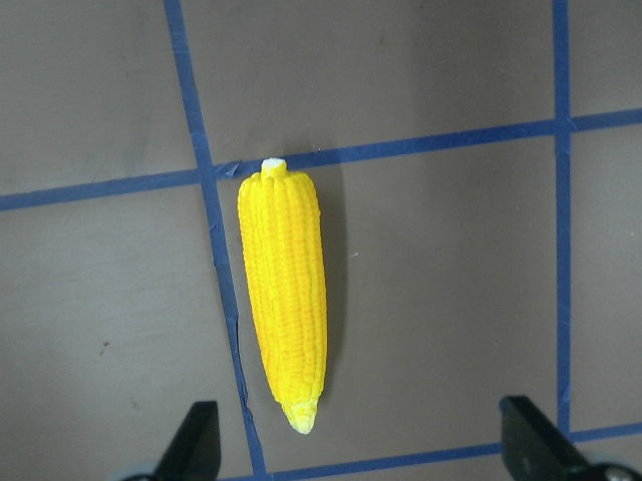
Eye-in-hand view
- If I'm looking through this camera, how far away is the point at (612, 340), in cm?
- 34.5 cm
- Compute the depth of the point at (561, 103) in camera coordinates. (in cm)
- 30.2 cm
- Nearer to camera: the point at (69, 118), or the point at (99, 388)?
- the point at (69, 118)
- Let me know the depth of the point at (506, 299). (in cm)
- 33.4 cm
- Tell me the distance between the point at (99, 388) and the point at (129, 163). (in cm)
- 16.9 cm
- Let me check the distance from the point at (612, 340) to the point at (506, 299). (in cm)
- 9.1 cm
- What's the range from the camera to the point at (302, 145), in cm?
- 30.3 cm
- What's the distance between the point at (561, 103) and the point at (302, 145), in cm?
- 17.1 cm
